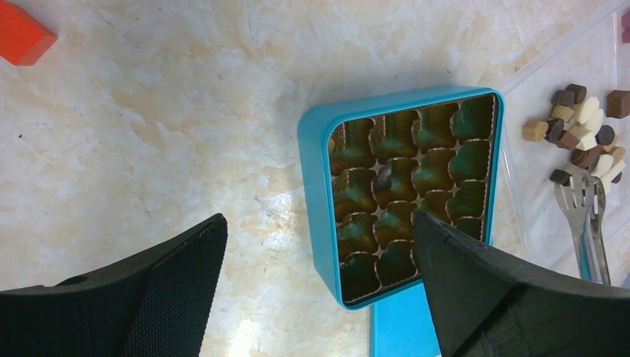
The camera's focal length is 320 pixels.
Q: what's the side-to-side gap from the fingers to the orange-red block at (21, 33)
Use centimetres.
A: 17.6 cm to the left
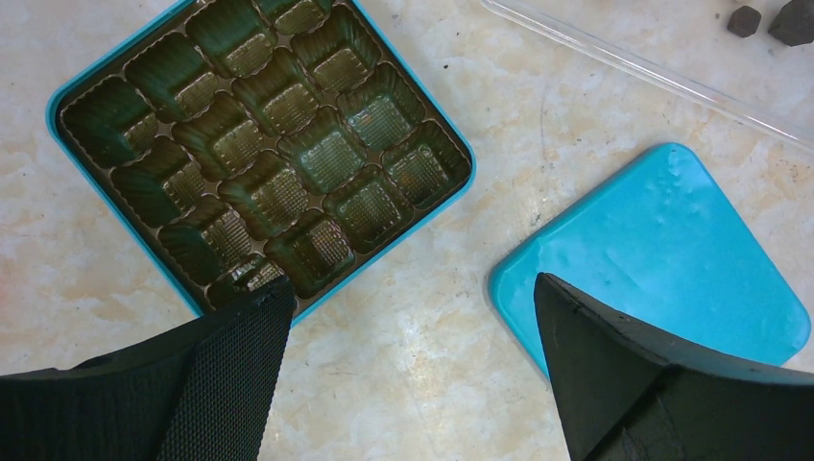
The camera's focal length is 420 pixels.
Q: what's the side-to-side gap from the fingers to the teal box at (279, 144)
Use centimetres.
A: 9.0 cm to the left
